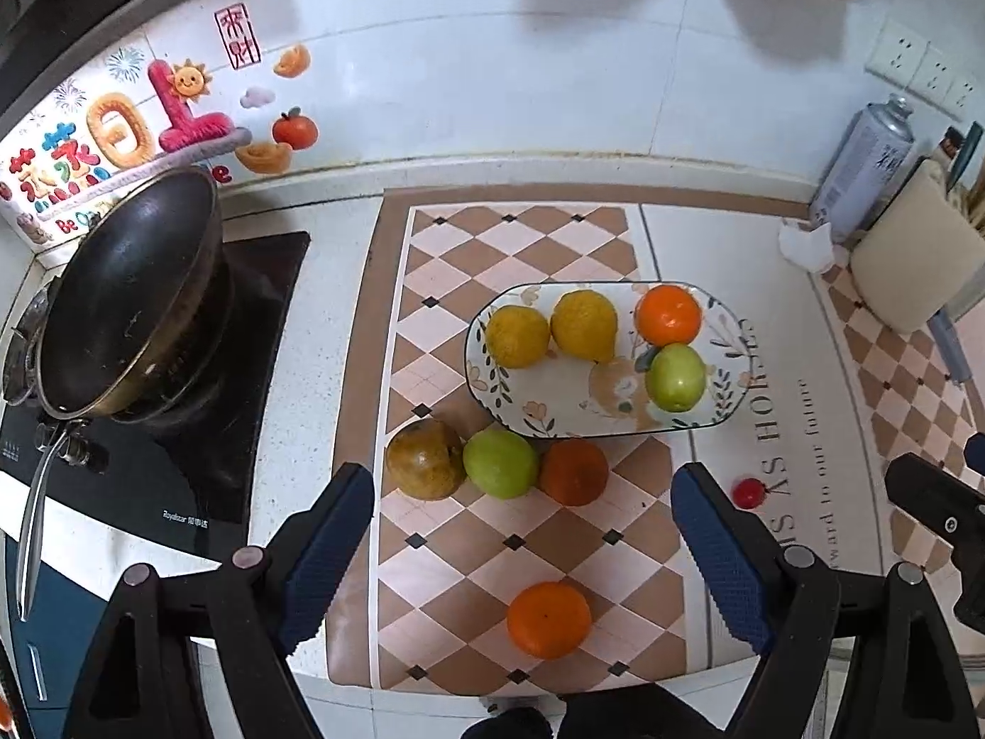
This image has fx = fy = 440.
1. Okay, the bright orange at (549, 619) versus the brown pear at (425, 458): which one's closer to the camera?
The bright orange
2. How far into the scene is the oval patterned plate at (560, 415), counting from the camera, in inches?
~15.1 inches
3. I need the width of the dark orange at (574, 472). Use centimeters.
~5.4 centimeters
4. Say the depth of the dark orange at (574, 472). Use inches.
~12.6 inches
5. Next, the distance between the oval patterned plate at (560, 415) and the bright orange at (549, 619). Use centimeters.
~17.8 centimeters
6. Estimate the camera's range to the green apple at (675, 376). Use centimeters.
~34.6 centimeters
